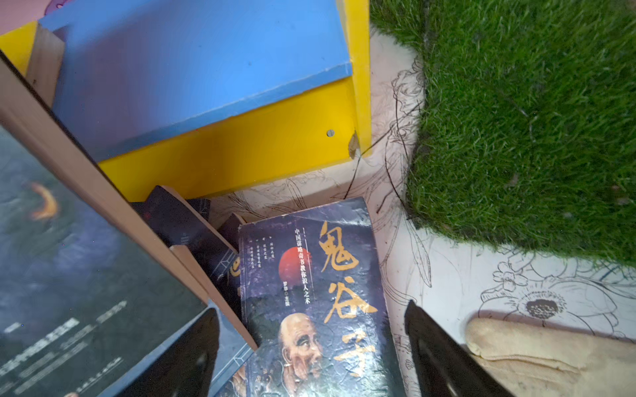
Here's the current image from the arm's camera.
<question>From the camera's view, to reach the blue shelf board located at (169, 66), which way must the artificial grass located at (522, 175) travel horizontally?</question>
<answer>left</answer>
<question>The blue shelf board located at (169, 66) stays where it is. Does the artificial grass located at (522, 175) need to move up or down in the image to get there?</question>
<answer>up</answer>
